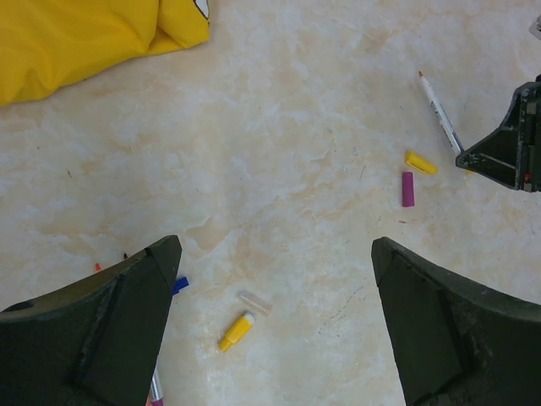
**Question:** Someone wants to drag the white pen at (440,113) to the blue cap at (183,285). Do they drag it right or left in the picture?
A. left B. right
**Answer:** A. left

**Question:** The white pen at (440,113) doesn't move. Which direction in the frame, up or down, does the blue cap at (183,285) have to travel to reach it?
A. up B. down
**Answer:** A. up

